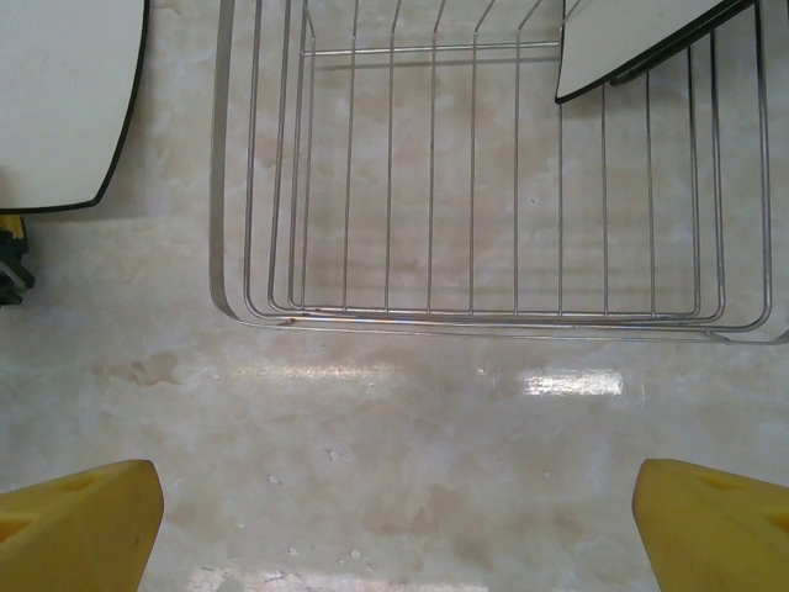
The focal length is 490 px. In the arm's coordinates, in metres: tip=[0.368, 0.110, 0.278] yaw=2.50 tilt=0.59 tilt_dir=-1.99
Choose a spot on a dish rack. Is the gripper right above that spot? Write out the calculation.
Dish rack: at (407, 185)
Going straight down, the gripper lands at: (448, 391)
Gap right in the picture ≈ -0.027 m
Gap up in the picture ≈ 0.157 m
Picture right, in the arm's axes = (cos(yaw), sin(yaw)) = (cos(2.50), sin(2.50)) = (-0.801, 0.598)
Picture up, in the arm's axes = (-sin(yaw), cos(yaw)) = (-0.598, -0.801)
Move = gap right × picture right + gap up × picture up = -0.027 × (-0.801, 0.598) + 0.157 × (-0.598, -0.801) = (-0.072, -0.142) m
New position = tip + move = (0.368, 0.110) + (-0.072, -0.142) = (0.296, -0.032) m
Length of the move = √((-0.072)² + (-0.142)²) = 0.159 m
Lined up (within 0.02 m)? 0.159 ≥ 0.02, so no
